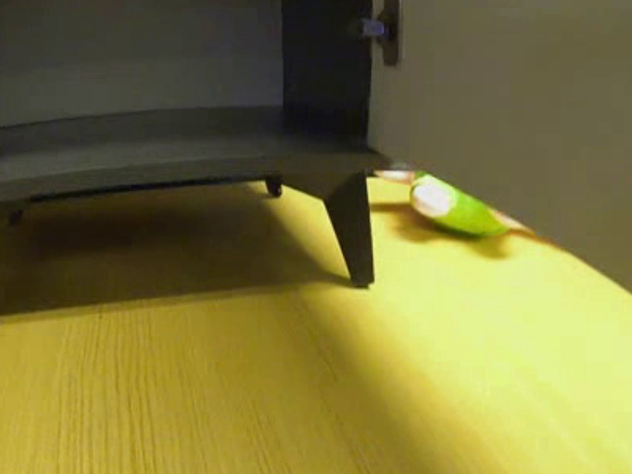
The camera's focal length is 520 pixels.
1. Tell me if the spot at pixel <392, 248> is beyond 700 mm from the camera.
No
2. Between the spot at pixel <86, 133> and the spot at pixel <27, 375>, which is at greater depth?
The spot at pixel <86, 133>.
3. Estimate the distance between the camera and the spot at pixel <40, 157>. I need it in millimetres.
About 328 mm.
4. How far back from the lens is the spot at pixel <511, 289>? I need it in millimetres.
Around 458 mm.
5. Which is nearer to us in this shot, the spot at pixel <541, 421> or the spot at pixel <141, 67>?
Looks like the spot at pixel <541, 421>.
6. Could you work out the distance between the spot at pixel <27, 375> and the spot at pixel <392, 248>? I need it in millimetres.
roughly 369 mm
